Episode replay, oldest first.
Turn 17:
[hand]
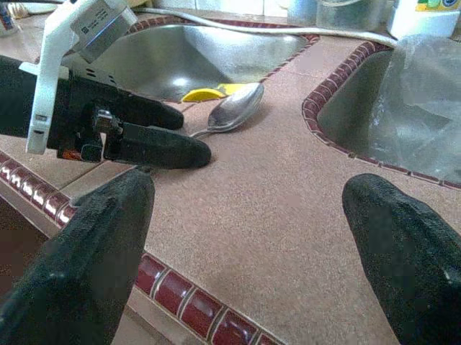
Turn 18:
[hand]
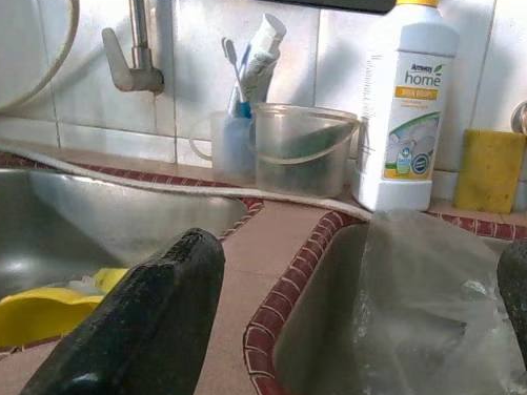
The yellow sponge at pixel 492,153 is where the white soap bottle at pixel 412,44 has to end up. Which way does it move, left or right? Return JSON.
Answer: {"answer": "right"}
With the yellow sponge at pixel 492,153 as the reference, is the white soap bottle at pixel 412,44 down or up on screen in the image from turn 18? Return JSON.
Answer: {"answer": "up"}
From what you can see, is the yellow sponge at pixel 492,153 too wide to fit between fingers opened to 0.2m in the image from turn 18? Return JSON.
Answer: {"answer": false}
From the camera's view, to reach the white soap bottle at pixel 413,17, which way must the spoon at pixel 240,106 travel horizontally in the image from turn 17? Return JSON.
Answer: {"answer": "right"}
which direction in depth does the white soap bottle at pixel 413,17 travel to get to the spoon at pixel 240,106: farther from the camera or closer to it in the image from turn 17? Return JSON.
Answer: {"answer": "closer"}
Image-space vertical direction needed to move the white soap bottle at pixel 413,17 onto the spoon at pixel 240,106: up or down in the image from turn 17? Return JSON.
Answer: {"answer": "down"}
